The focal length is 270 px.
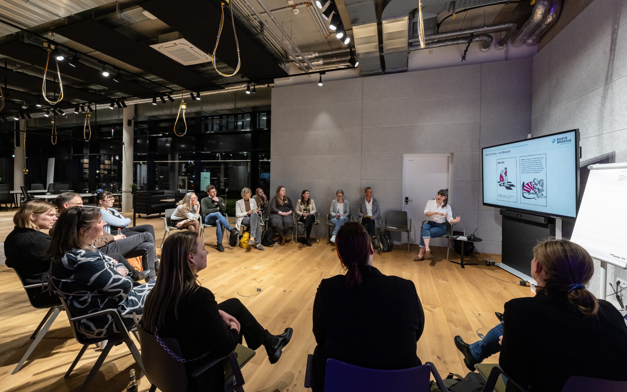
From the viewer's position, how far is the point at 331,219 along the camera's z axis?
5832mm

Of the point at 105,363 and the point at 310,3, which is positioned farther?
the point at 310,3

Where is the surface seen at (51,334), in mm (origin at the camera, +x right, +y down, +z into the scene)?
(-2343, 1240, 2383)

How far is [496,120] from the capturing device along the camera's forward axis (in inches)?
204

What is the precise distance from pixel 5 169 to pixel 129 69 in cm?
939

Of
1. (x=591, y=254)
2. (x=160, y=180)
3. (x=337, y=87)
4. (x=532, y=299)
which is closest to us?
(x=532, y=299)

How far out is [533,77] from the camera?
192 inches

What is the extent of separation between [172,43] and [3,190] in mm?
10168

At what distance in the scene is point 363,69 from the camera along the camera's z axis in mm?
5773

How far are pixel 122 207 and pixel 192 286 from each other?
10.9 meters

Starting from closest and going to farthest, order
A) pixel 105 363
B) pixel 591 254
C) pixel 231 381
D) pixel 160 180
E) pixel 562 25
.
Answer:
pixel 231 381 < pixel 105 363 < pixel 591 254 < pixel 562 25 < pixel 160 180

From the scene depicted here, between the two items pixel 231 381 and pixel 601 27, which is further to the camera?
pixel 601 27

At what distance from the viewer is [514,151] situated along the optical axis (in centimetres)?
399

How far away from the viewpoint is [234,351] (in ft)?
5.03

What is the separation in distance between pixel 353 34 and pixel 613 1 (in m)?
3.27

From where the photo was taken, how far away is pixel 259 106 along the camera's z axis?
790cm

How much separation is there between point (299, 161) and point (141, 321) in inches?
220

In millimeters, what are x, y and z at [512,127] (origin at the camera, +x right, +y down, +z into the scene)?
(3790, -1309, 5078)

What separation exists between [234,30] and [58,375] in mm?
3949

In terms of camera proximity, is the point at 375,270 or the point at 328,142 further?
the point at 328,142

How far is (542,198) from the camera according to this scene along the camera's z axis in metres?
3.50

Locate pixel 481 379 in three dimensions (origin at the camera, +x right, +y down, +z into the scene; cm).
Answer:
(109, 119, 173)

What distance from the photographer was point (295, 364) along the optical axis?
6.68 ft
